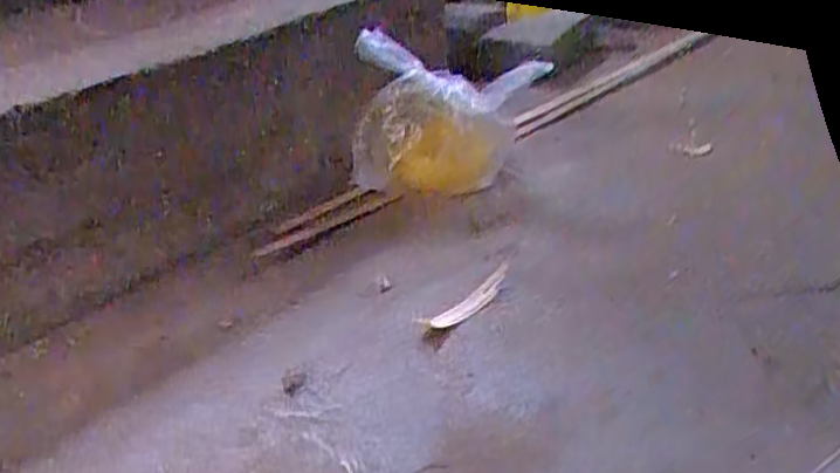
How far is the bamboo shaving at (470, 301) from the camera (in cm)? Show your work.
Edges: (429, 326), (508, 265)
Physical size: about 8.9 cm
Size in pixels = sqrt((508 - 429)^2 + (326 - 265)^2) = 100 px
Focal length: about 760 px
Distance = focal length * physical size / size in pixels = 760 * 8.9 / 100 = 67.6 cm
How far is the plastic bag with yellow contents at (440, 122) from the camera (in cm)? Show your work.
Edges: (368, 62), (551, 62)
Physical size: about 20.0 cm
Size in pixels = 551 - 368 = 183 px
Distance = focal length * physical size / size in pixels = 760 * 20.0 / 183 = 83.1 cm
